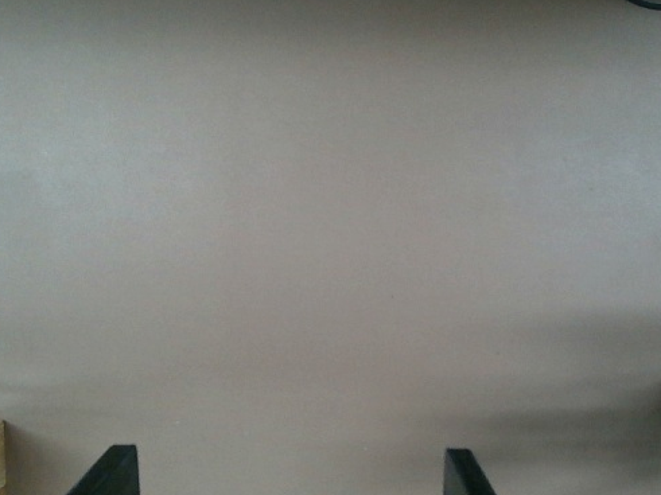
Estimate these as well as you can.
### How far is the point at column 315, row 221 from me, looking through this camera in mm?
I'd estimate 558mm.

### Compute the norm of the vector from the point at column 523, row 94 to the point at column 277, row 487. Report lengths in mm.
Roughly 503mm in a straight line.

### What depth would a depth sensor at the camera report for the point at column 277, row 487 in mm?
It's about 572mm away.

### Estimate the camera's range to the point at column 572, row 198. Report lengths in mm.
It's roughly 554mm from the lens.

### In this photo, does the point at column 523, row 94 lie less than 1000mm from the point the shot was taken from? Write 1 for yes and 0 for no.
1

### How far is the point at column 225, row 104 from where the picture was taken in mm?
That's 553mm.

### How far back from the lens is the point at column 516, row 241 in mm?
557mm.

